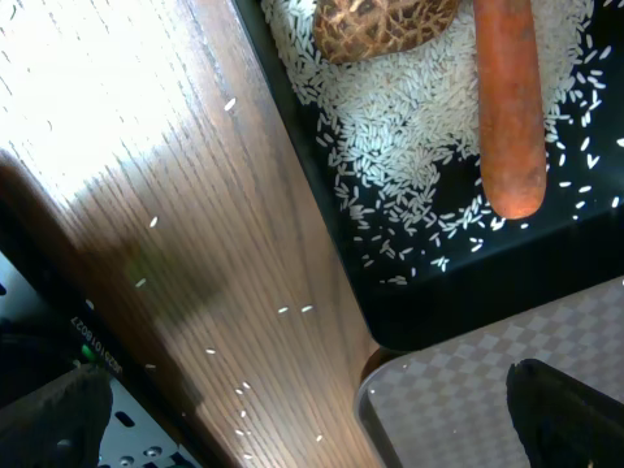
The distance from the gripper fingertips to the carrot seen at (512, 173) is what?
roughly 14.9 cm
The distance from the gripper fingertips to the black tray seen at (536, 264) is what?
roughly 20.0 cm
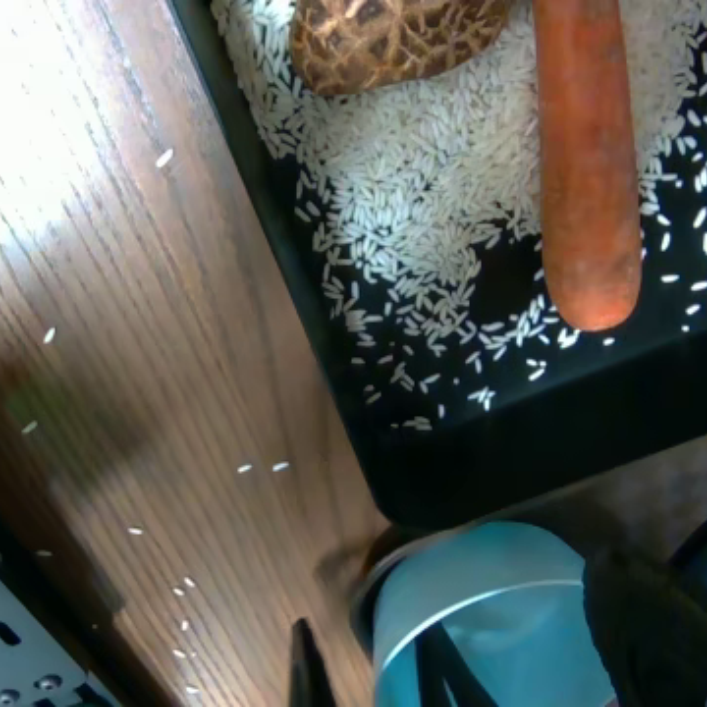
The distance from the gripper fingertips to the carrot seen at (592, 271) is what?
roughly 14.9 cm
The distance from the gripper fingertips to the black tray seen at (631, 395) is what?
roughly 20.0 cm
